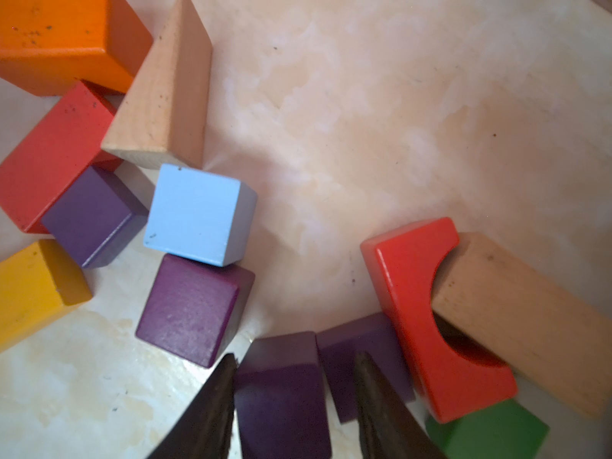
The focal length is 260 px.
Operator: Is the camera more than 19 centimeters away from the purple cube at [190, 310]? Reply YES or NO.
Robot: NO
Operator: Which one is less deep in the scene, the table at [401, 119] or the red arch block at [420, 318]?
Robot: The red arch block, I think.
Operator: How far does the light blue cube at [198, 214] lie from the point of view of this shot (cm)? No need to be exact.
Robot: Maybe 9 centimeters.
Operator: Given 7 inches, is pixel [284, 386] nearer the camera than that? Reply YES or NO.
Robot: YES
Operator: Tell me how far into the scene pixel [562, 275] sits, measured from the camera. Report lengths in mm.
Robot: Around 120 millimeters.
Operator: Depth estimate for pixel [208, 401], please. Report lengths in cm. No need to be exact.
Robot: 7 centimeters from the camera.
